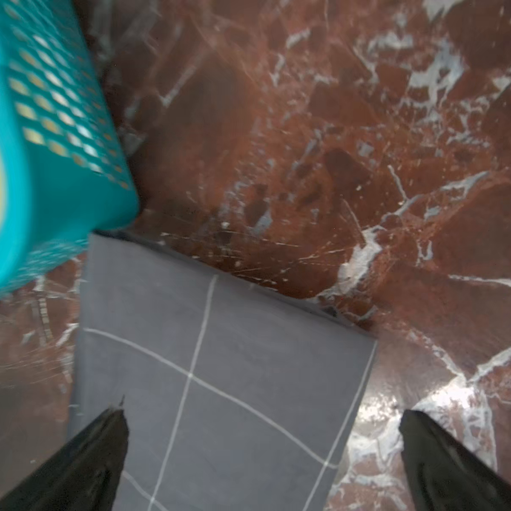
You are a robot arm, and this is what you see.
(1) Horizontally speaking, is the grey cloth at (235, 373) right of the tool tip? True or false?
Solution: false
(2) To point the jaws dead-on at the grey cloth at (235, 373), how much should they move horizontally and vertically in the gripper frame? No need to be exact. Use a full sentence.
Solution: In the end effector's frame, pointing the fingers straight at the grey cloth at (235, 373) calls for a shift of 0.02 meters to the left and 0.05 meters down.
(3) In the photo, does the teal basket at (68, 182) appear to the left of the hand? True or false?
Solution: true
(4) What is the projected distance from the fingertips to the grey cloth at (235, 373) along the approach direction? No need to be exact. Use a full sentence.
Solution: Depth-wise, along the approach, the grey cloth at (235, 373) lies in front of the fingers by 0.06 meters.
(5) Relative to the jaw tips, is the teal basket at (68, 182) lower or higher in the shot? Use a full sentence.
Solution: The teal basket at (68, 182) is higher in the shot.
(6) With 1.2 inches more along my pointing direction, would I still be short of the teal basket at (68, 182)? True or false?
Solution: true
